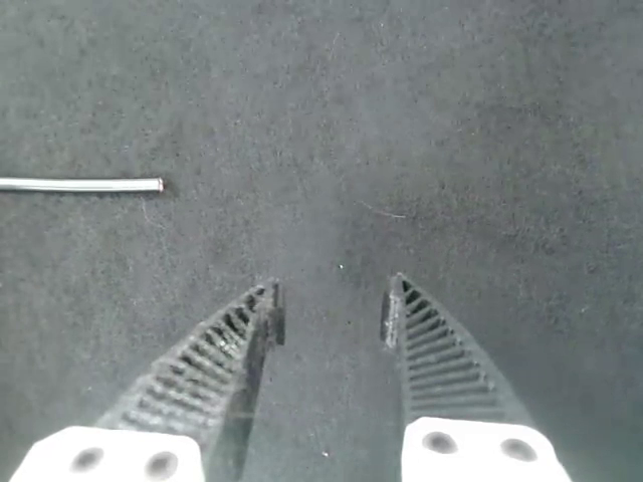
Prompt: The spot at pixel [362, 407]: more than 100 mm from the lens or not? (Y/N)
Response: Y

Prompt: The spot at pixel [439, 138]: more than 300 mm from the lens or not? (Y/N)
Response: N

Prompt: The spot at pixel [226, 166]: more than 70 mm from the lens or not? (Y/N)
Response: Y

